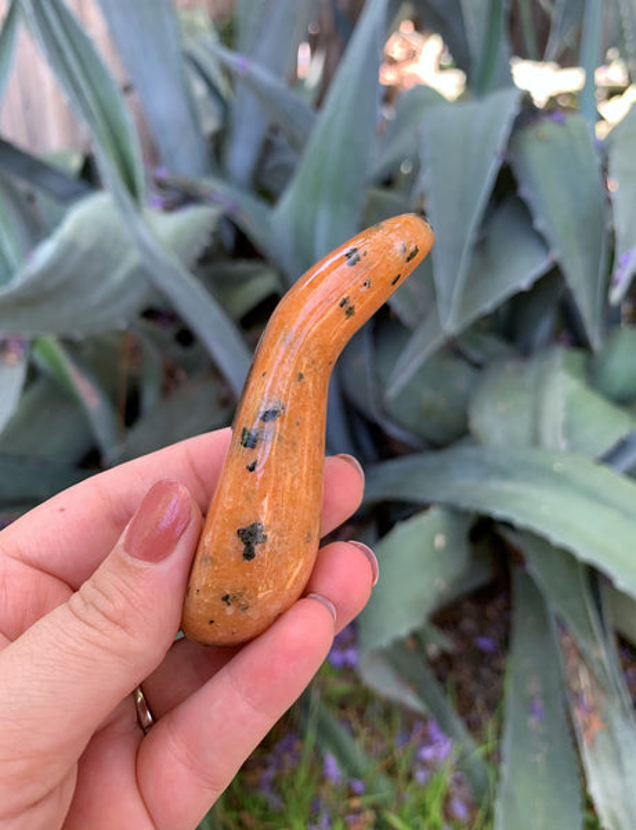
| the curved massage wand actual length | 3 inches |
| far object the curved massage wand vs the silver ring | the silver ring |
